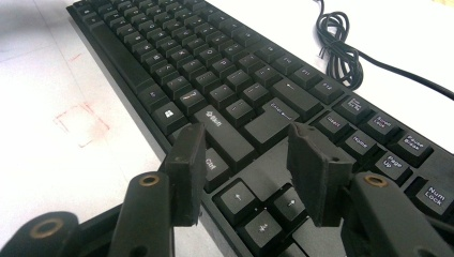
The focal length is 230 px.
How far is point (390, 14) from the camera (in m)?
0.267
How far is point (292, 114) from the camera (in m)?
0.149
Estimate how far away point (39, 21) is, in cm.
27.6
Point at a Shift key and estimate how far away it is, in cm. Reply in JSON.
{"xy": [233, 148], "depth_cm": 13.7}
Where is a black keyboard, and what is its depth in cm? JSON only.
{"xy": [199, 71], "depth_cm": 18.0}
